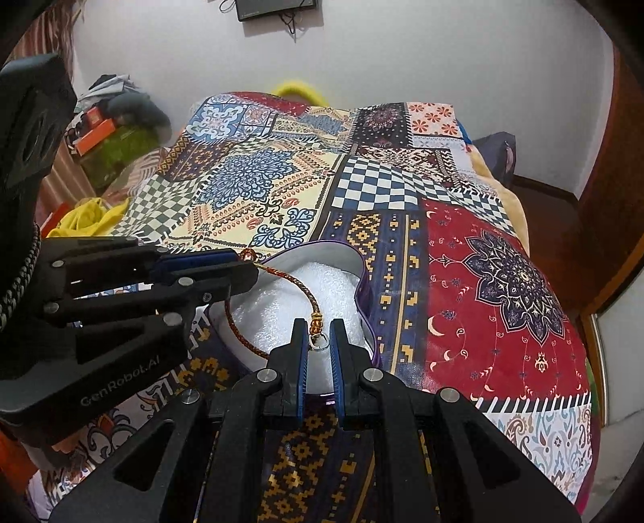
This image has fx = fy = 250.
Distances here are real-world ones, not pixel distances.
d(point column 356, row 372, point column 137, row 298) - 0.084 metres
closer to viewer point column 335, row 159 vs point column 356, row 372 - Point column 356, row 372
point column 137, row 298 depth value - 0.075 metres
